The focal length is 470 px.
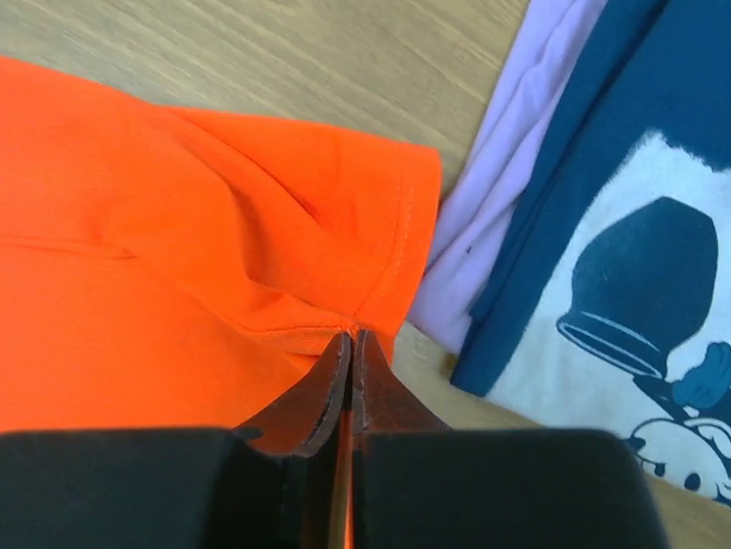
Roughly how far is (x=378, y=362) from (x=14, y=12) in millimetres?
234

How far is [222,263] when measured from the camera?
200 millimetres

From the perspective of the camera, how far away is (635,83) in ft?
0.650

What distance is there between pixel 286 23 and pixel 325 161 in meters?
0.075

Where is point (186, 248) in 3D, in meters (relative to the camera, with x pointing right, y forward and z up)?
(-0.076, 0.200, 0.011)

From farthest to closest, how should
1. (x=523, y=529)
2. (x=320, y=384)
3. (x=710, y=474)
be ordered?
(x=710, y=474) → (x=320, y=384) → (x=523, y=529)

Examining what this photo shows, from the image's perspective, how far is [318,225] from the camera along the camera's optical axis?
0.205 meters

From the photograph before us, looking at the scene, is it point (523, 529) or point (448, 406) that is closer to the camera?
point (523, 529)

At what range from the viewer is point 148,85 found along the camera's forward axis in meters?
0.218

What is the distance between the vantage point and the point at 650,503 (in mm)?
31

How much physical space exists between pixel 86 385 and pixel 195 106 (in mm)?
135

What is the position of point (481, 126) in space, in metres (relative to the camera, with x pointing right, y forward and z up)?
(0.056, 0.226, 0.071)

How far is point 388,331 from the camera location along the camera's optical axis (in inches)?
7.95

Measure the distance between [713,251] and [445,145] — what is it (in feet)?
0.416

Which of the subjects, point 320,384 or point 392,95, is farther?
point 392,95

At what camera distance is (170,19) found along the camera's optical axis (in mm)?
219

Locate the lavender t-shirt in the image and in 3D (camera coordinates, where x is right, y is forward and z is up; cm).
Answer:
[512, 148], at (6.9, 21.9, 5.9)

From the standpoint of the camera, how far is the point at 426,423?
79 millimetres
